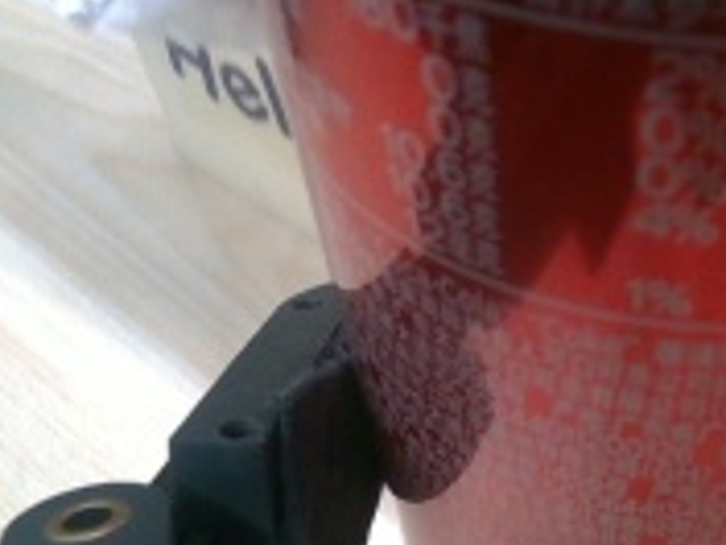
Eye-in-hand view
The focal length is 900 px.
(1) Please tell me the depth of the spot at (x=307, y=435) as seen from the camera. (in cm) Tell me briefly.
Solution: Somewhere near 7.8 centimetres.
(2) Please tell me the depth of the spot at (x=121, y=18) as seen from the camera. (in cm) Tell me briefly.
Solution: Somewhere near 18.3 centimetres.
(3) Please tell me the depth of the spot at (x=245, y=253) as seen from the camera. (in cm) Tell me briefly.
Solution: Somewhere near 25.5 centimetres.
(4) Please tell me the depth of the spot at (x=245, y=266) as seen from the camera. (in cm) Tell me briefly.
Solution: Somewhere near 25.1 centimetres.
(5) Please tell me the depth of the spot at (x=30, y=212) as seen from the camera. (in cm) Tell me briefly.
Solution: Somewhere near 27.8 centimetres.
(6) Please tell me the depth of the spot at (x=117, y=431) as seen from the camera. (in cm) Tell me briefly.
Solution: Somewhere near 22.0 centimetres.
(7) How far is the spot at (x=150, y=175) from me, looking through this camera (cm)? Tell me briefly.
Solution: 28.3 centimetres or so.
